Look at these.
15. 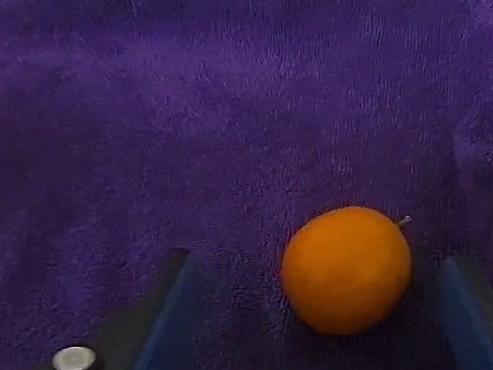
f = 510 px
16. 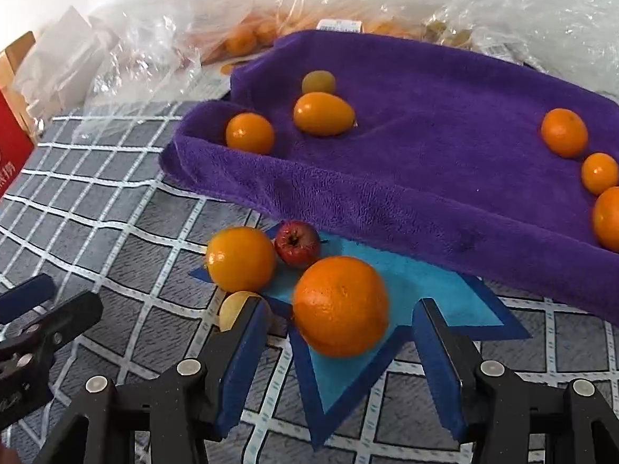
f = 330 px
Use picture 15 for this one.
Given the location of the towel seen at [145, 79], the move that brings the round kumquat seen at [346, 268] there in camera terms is 0.072 meters left, 0.051 meters up and 0.071 meters forward.
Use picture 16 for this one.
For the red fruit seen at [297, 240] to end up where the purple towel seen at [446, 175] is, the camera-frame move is 0.087 meters right, 0.038 meters up and 0.042 meters forward.
